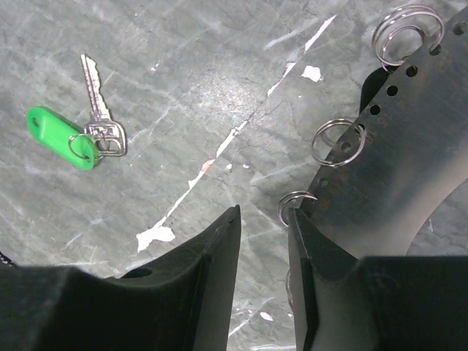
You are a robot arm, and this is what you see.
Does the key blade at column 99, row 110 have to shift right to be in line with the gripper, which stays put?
yes
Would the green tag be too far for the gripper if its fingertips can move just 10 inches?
no
